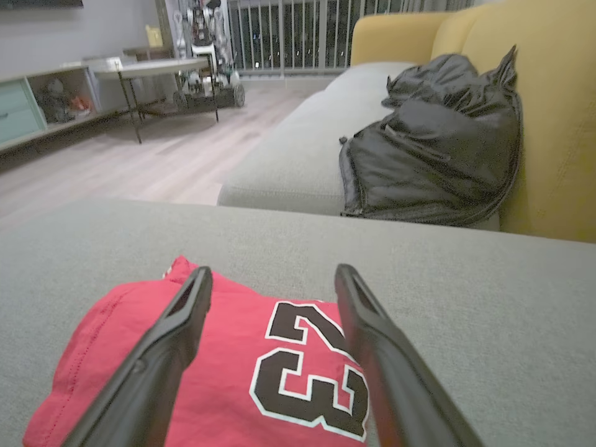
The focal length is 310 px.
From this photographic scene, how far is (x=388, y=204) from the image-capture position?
52.0 cm

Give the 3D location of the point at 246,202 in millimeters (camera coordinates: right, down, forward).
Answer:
(-109, -44, 639)

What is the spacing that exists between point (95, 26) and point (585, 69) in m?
3.57

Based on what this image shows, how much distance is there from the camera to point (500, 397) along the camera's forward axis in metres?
0.22

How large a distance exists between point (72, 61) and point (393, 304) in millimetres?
3360

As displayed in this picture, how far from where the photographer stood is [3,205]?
1406 mm

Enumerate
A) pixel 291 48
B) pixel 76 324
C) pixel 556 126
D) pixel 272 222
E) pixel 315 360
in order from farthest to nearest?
pixel 291 48 → pixel 556 126 → pixel 272 222 → pixel 76 324 → pixel 315 360

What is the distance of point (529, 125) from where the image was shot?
563mm

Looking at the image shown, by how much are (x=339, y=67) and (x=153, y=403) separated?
428.5 cm

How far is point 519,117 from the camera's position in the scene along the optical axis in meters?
0.59

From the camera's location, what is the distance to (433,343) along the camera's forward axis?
0.26 m

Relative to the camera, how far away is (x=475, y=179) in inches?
20.78

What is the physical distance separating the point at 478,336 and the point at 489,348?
1.2 cm

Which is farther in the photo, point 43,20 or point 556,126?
point 43,20

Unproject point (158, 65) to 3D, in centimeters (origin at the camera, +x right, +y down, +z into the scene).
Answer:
(-103.2, -117.5, 218.1)

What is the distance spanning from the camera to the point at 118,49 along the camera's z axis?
2931 mm

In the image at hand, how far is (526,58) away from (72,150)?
2589mm

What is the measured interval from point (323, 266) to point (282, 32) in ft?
13.97

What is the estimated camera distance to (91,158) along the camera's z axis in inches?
76.45

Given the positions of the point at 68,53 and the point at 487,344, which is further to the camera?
the point at 68,53

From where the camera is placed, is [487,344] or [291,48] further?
[291,48]

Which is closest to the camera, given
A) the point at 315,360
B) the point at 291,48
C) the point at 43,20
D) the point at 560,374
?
the point at 315,360

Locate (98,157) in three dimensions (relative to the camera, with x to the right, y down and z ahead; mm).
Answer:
(-1352, -449, 1958)
